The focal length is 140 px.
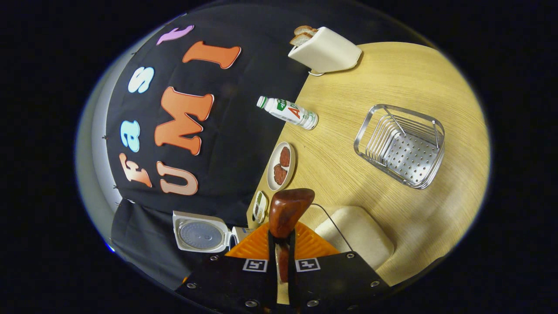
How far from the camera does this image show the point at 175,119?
52.6cm

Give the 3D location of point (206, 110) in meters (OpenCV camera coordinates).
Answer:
(-0.351, -0.264, 0.563)

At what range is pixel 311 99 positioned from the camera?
19.27 inches

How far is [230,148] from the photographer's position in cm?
69.6

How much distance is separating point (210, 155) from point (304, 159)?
1.677 feet

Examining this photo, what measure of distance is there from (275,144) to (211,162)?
372 millimetres

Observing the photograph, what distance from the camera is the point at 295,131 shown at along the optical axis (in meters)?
0.56

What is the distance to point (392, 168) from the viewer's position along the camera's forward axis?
0.18 m

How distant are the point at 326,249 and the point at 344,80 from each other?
17.98 inches

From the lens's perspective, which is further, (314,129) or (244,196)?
(244,196)

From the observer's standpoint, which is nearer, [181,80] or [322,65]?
[322,65]

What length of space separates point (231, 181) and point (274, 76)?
0.69 metres

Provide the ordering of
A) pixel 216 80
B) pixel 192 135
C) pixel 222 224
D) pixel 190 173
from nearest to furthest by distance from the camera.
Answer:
pixel 222 224, pixel 216 80, pixel 192 135, pixel 190 173

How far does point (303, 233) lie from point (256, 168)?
2.330 ft

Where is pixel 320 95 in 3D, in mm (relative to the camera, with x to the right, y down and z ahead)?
(144, -264, 440)

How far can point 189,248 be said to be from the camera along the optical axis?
36.4cm

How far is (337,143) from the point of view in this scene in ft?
1.08

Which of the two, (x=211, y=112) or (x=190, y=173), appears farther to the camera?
(x=190, y=173)

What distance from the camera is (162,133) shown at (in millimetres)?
531

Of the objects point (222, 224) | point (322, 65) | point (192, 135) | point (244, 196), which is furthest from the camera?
point (244, 196)

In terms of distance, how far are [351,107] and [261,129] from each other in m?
0.48

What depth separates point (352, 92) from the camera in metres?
0.30

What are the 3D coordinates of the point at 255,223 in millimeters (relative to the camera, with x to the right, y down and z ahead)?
(-135, 403, 694)
